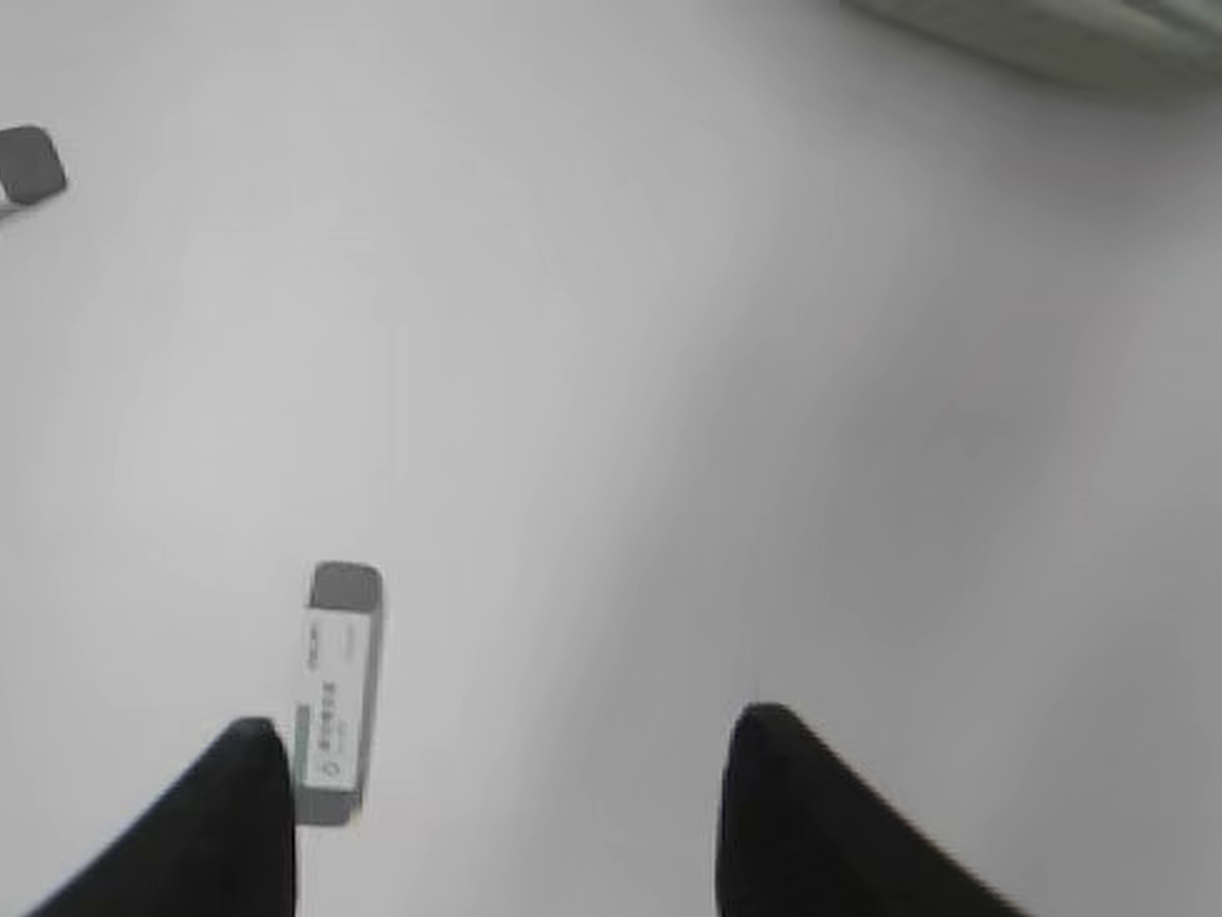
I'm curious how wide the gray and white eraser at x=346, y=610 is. My estimate is 1.8 cm.
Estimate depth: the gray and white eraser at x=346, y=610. The camera is 28.6 cm from the gray and white eraser at x=346, y=610.
